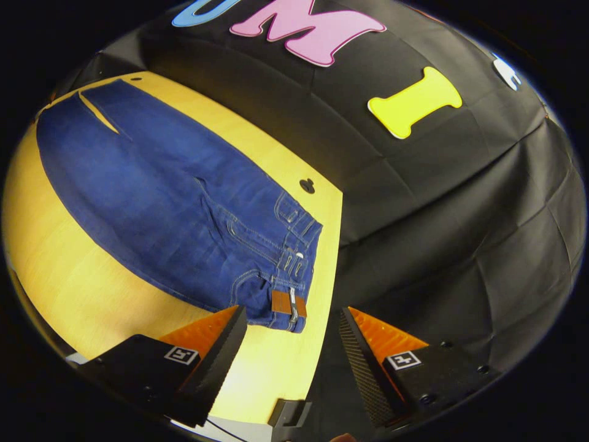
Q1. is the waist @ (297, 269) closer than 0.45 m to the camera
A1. Yes.

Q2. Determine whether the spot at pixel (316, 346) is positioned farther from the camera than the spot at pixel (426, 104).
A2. No.

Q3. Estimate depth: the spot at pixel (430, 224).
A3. About 0.547 m.

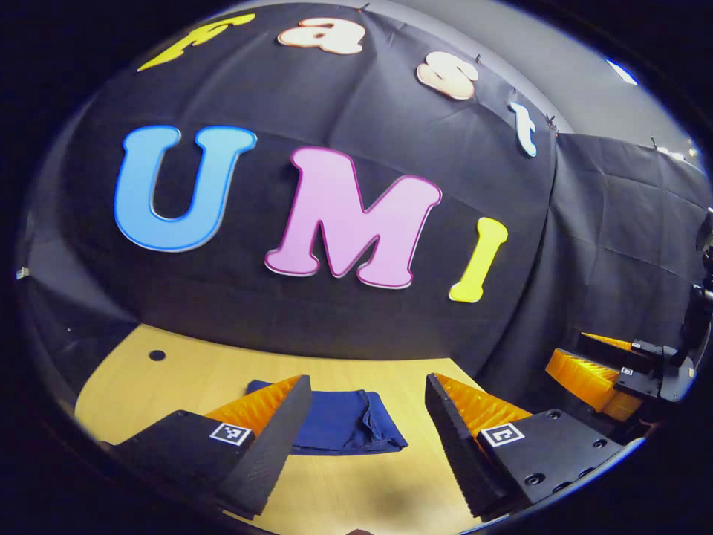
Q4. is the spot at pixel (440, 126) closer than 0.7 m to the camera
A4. Yes.

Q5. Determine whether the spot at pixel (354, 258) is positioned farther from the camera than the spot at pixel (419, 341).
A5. No.

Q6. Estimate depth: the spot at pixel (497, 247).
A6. About 0.643 m.

